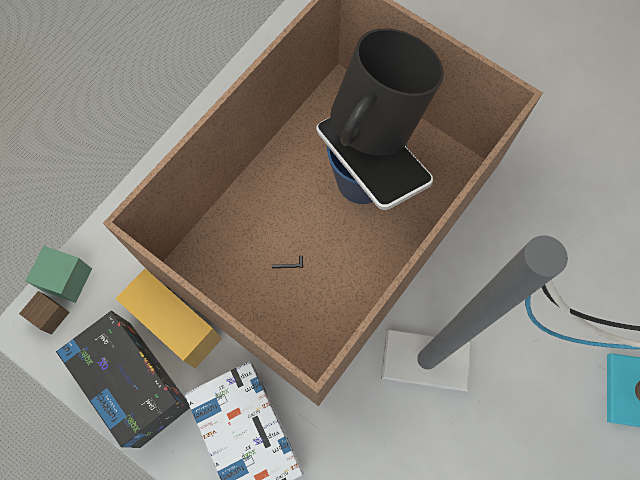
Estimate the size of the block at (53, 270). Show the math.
True size ≈ 6.0 cm
Endpoints: (35, 262), (83, 285)
Size in the image = √((83 − 35)² + (285 − 262)²) = 53 px
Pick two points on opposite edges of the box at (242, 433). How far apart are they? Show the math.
True size ≈ 7.7 cm
Endpoints: (208, 450), (277, 417)
Size in the image = √((277 − 208)² + (450 − 417)²) = 76 px
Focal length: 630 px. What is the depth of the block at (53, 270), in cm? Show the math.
Distance from the camera = focal length × true size / size in the image = 630 × 6.0 / 53 = 71.3 cm
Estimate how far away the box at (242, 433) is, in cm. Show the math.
Distance from the camera = focal length × true size / size in the image = 630 × 7.7 / 76 = 63.8 cm
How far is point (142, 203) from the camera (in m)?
0.628
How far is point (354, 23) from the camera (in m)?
0.751
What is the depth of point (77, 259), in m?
0.718
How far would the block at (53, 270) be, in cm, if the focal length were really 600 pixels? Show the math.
Distance from the camera = focal length × true size / size in the image = 600 × 6.0 / 53 = 67.9 cm
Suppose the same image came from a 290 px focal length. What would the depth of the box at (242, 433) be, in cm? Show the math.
Distance from the camera = focal length × true size / size in the image = 290 × 7.7 / 76 = 29.4 cm
